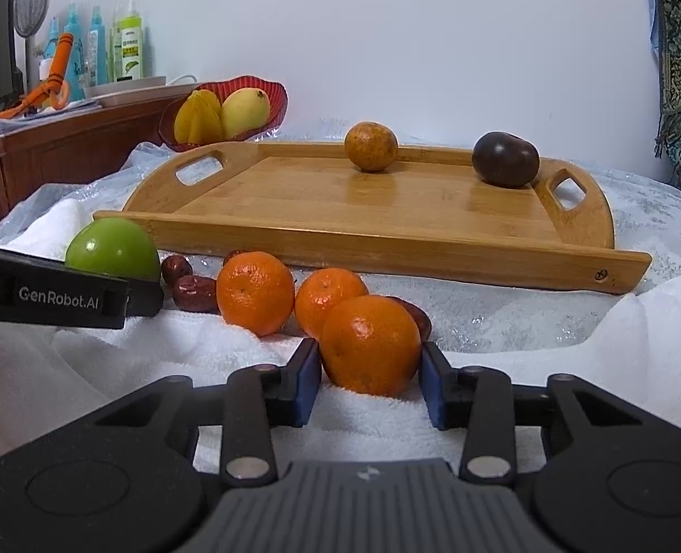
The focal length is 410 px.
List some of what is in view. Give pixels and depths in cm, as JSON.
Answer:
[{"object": "wooden tray", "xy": [431, 241], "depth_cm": 21.5}, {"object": "tangerine", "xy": [371, 344], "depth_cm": 12.9}, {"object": "towel", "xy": [652, 340], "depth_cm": 15.6}]

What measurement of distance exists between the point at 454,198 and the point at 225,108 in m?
0.400

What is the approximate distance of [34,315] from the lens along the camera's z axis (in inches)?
4.22

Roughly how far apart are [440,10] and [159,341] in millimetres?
734

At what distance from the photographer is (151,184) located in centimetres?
31.4

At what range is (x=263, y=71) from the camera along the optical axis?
2.564ft

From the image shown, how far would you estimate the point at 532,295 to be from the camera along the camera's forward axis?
207mm

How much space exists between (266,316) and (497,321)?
0.113 m

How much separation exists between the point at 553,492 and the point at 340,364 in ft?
0.292

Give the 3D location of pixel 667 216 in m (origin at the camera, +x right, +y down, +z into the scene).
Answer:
(0.340, -0.057, 0.327)

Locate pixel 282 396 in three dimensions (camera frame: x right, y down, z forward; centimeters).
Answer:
(-1.4, 2.9, 9.8)

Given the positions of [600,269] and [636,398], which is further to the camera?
[600,269]

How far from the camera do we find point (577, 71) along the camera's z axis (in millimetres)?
601

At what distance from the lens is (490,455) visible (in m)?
0.062

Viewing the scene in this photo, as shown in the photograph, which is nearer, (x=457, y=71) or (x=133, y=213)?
(x=133, y=213)

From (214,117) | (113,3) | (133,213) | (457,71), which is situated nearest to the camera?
(133,213)

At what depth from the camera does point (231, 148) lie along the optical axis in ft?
1.417

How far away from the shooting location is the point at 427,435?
12.8 centimetres
